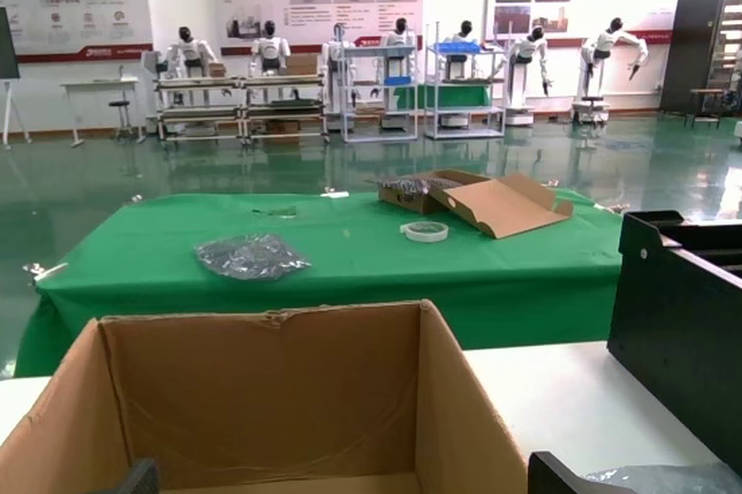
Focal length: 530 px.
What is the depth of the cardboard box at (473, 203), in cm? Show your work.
Actual size: about 44.1 cm
Edges: (380, 198), (572, 209)
Apparent size = sqrt((572 - 380)^2 + (209 - 198)^2) = 192 px
Depth = focal length * actual size / apparent size = 530 * 44.1 / 192 = 121.7 cm
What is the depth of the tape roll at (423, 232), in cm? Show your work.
Actual size: about 9.9 cm
Edges: (400, 231), (447, 231)
Apparent size = 447 - 400 = 47 px
Depth = focal length * actual size / apparent size = 530 * 9.9 / 47 = 111.6 cm
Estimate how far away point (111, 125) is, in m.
6.843
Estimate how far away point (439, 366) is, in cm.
34.3
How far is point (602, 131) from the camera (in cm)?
654.0
